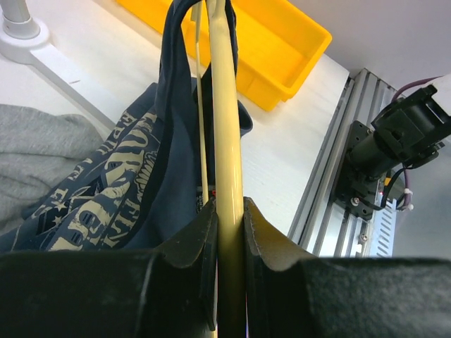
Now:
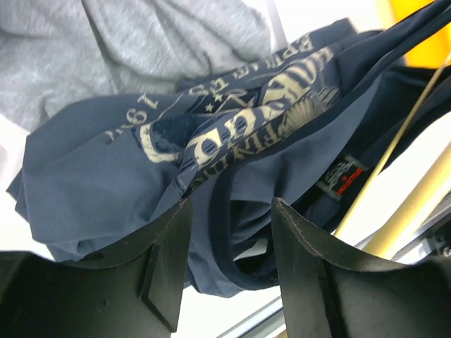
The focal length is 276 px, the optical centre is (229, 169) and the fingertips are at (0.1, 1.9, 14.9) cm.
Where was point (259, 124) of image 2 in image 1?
[111, 206]
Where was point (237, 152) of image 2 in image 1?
[111, 241]
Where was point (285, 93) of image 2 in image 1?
[125, 167]
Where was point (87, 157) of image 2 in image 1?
out of view
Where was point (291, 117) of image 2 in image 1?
[143, 182]
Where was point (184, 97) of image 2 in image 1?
[25, 225]
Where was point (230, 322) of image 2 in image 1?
out of view
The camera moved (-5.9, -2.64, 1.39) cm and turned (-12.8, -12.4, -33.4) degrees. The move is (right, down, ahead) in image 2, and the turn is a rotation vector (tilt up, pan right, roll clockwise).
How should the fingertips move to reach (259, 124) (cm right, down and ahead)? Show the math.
Match in image 1: (111, 206)
Lens distortion: small
With the camera's turn undone = (111, 206) rotated by (12.8, 12.4, 33.4) degrees = (189, 95)
Shift in x = 189 - 259 = -70 px
Pixels from centre = 189 - 229 = -40 px
Depth = (focal length * move right - pixels from centre * move ahead) / shift = (276 * (-5.9) - (-40) * 1.39) / (-70) = (-1628.4 - (-55.6)) / (-70) = -1572.8 / (-70) = 22.5 cm
Right of the camera = (x - centre x) * depth / focal length = (259 - 229) * 22.5 / 276 = 2.4 cm
Down from the camera = (y - centre y) * depth / focal length = (124 - 169) * 22.5 / 276 = -3.7 cm
Offset = (right, down, depth) - fingertips = (2.4, -3.7, 22.5) - (0.1, 1.9, 14.9) = (2.3, -5.6, 7.6) cm
Between the fingers? no
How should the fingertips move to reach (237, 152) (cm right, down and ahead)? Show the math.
Match in image 1: (111, 241)
Lens distortion: small
With the camera's turn undone = (111, 241) rotated by (12.8, 12.4, 33.4) degrees = (173, 124)
Shift in x = 173 - 237 = -64 px
Pixels from centre = 173 - 229 = -56 px
Depth = (focal length * move right - pixels from centre * move ahead) / shift = (276 * (-5.9) - (-56) * 1.39) / (-64) = (-1628.4 - (-77.84)) / (-64) = -1550.56 / (-64) = 24.2 cm
Right of the camera = (x - centre x) * depth / focal length = (237 - 229) * 24.2 / 276 = 0.7 cm
Down from the camera = (y - centre y) * depth / focal length = (152 - 169) * 24.2 / 276 = -1.5 cm
Offset = (right, down, depth) - fingertips = (0.7, -1.5, 24.2) - (0.1, 1.9, 14.9) = (0.6, -3.4, 9.3) cm
Between the fingers? no
